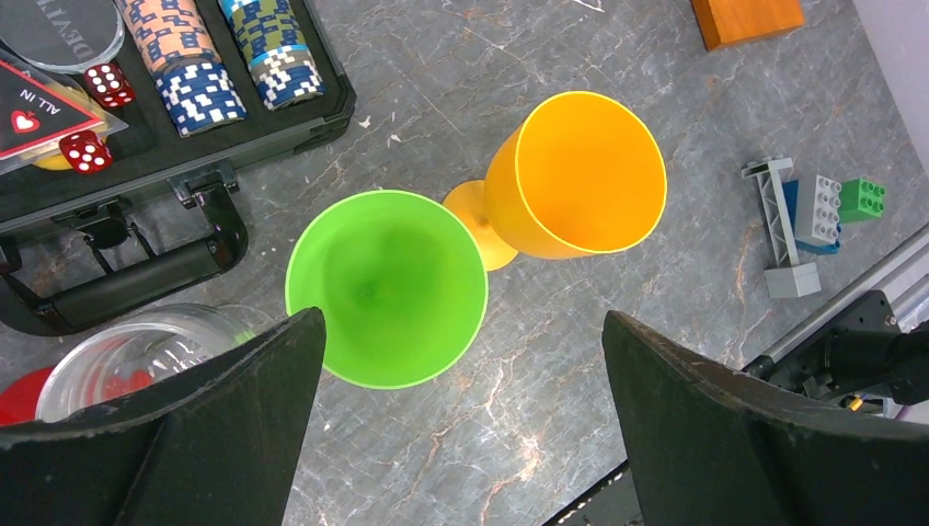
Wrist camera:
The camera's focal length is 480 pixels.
Q1. From the jaws, how far left or right is the black case at (x=162, y=163)?
A1. Left 17.6 cm

Q2. State the distance between the gripper fingertips and the green cup at (x=385, y=267).
A2. 14.1 cm

Q3. How far apart are the fingertips and the orange cup at (x=565, y=202)?
A3. 18.0 cm

Q4. Estimate how much forward motion is left before the fingertips draw even with the black case at (x=162, y=163).
A4. 13.8 cm

